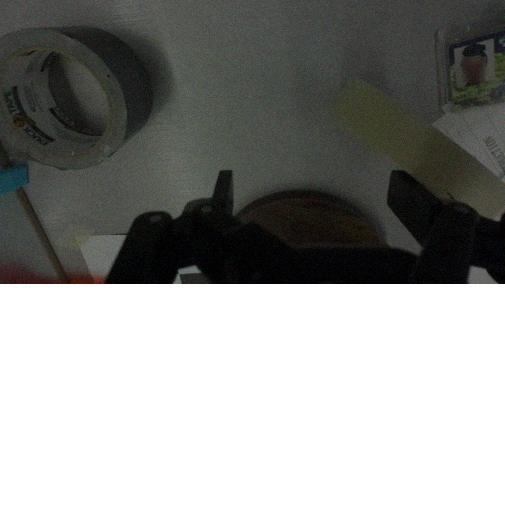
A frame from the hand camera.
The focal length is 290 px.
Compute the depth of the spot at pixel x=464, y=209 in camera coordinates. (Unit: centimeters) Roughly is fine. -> 11 cm
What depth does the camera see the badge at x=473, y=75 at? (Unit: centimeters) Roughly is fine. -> 22 cm
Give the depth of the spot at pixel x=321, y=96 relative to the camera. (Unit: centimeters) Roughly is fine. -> 24 cm
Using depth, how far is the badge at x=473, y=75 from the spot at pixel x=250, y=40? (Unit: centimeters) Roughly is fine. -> 17 cm
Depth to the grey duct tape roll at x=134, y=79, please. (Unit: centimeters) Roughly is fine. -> 22 cm
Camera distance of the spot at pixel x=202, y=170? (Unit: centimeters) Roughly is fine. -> 28 cm
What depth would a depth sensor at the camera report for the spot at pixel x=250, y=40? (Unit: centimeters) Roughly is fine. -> 23 cm
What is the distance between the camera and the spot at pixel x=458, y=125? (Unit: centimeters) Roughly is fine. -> 24 cm
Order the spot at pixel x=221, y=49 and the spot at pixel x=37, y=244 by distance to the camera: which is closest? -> the spot at pixel x=221, y=49
